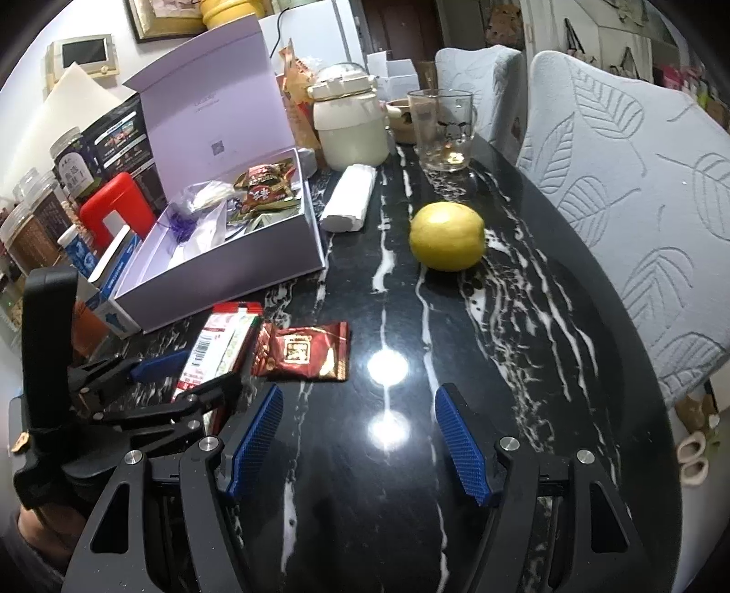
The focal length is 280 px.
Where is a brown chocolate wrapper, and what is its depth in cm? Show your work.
Position in the image: (315, 353)
Endpoints: (299, 379), (301, 327)
Size in the image = √((301 − 299)² + (379 − 327)²) = 52 px
Real size ≈ 3.6 cm
Depth = focal length × real size / size in the image = 280 × 3.6 / 52 = 19.4 cm
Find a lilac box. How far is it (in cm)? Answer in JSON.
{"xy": [216, 120], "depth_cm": 30.4}
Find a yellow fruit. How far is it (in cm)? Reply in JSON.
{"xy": [447, 231], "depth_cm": 18.2}
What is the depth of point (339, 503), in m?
0.128
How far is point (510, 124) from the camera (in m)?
0.400
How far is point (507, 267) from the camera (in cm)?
21.0
